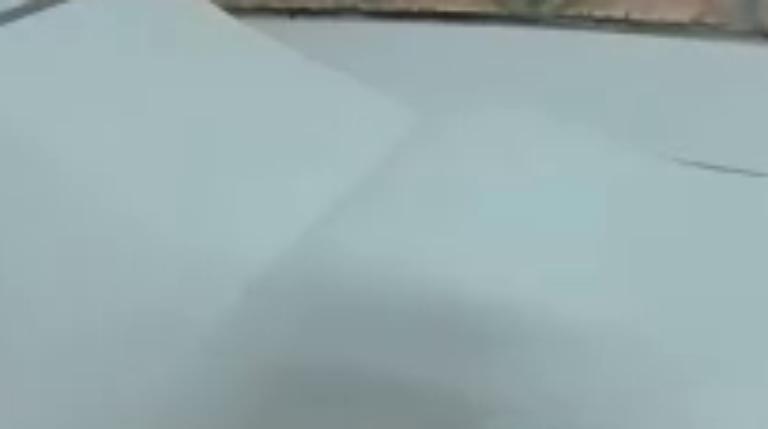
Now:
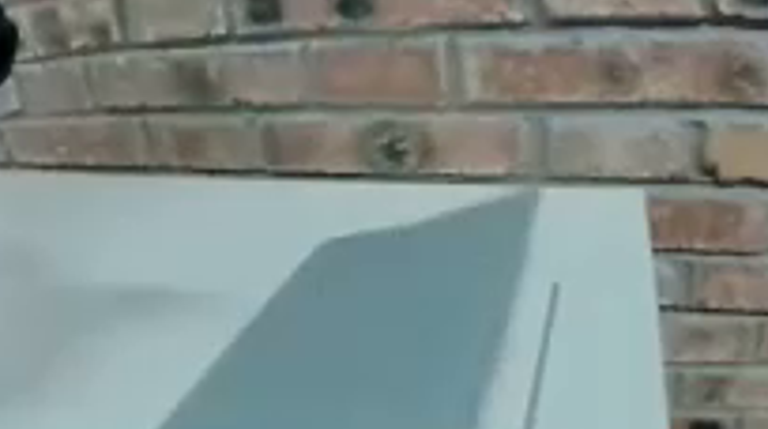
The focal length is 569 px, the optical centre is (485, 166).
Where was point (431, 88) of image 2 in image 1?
out of view
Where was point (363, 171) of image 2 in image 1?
[488, 10]
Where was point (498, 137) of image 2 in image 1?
out of view
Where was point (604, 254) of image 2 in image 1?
out of view
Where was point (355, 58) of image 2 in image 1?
out of view
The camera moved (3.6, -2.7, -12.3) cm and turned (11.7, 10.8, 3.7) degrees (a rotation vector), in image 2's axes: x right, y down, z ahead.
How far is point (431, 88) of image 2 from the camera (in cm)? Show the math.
Same point in image 1: out of view, so can't triangulate
Depth by eye ≈ 42.7 cm
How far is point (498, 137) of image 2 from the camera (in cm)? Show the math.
Same point in image 1: out of view, so can't triangulate
Depth by eye ≈ 43.2 cm
